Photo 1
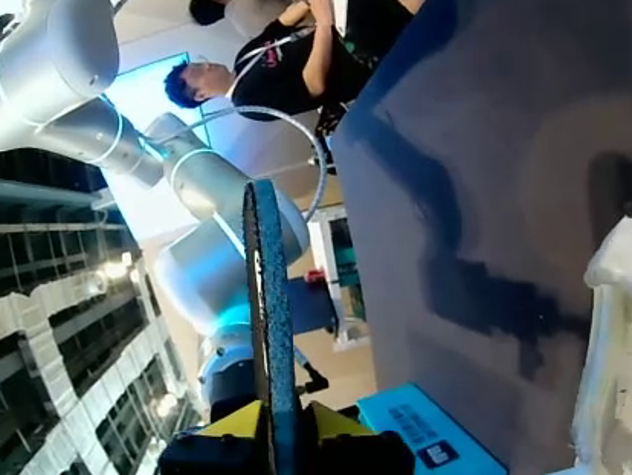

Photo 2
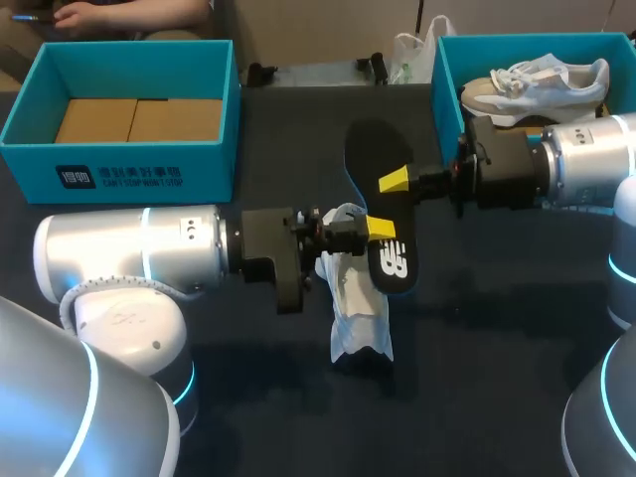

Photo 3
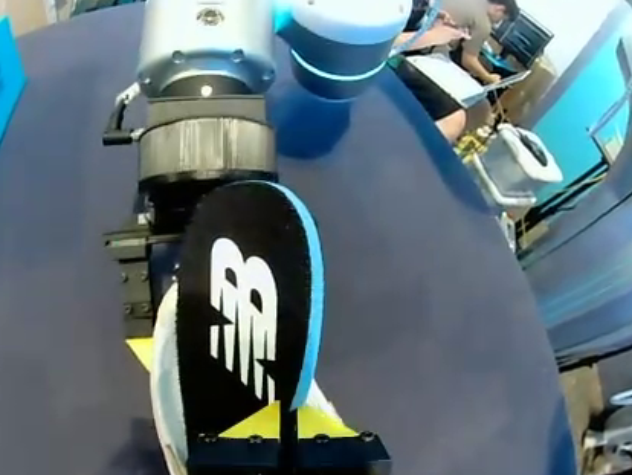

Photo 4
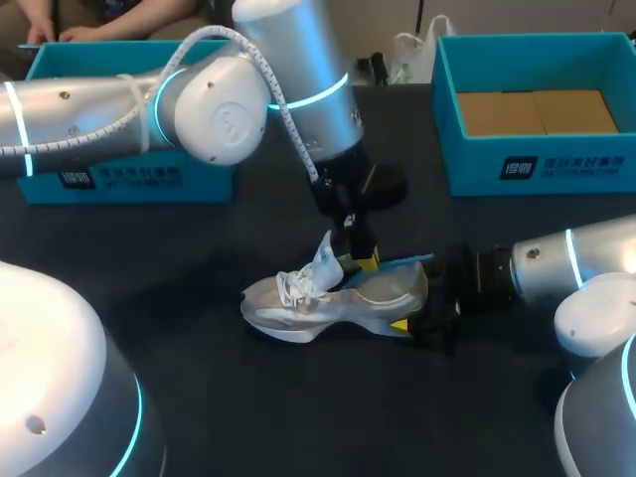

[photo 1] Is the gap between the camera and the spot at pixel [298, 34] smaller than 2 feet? No
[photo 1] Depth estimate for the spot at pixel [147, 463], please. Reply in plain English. The spot at pixel [147, 463] appears at a camera distance of 16.3 feet.
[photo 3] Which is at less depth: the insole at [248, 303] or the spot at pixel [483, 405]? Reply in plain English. Between the insole at [248, 303] and the spot at pixel [483, 405], the one closer to the camera is the insole at [248, 303].
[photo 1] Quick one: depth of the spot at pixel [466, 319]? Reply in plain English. From the lens, the spot at pixel [466, 319] is about 1.4 feet away.
